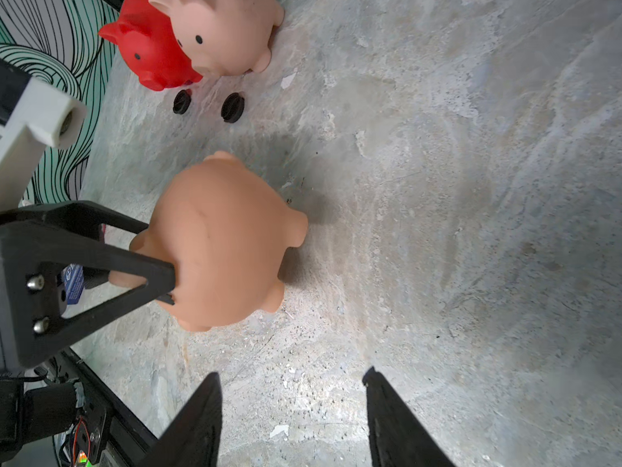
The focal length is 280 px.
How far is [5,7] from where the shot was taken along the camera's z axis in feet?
1.59

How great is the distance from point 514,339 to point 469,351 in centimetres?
2.5

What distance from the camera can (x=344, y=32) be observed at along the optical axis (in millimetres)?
274

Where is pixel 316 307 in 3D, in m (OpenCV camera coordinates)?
(0.004, 0.059, 0.237)

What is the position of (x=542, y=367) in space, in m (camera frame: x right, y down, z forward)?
(0.129, 0.070, 0.168)

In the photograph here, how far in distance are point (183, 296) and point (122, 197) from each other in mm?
386

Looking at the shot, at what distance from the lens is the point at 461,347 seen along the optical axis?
186 millimetres

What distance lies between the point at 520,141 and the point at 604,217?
6.0 centimetres

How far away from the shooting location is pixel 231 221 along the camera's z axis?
172mm

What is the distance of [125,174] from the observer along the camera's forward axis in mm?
461

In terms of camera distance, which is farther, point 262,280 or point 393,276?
point 393,276

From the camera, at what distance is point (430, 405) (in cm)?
18.9

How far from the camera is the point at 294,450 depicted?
22.5 cm

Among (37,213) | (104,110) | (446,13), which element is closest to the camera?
(37,213)

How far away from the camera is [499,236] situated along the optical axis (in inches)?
7.39

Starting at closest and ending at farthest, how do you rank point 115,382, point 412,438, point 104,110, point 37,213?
point 412,438
point 37,213
point 115,382
point 104,110

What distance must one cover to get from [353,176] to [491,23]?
0.14 m

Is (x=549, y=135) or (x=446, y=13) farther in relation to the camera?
(x=446, y=13)

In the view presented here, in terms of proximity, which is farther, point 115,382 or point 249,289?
point 115,382

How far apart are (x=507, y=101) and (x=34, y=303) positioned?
11.89 inches

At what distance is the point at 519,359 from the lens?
0.17 m

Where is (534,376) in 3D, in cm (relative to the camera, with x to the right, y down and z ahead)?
(12.5, 7.6, 16.9)

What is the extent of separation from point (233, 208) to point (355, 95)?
0.524 ft
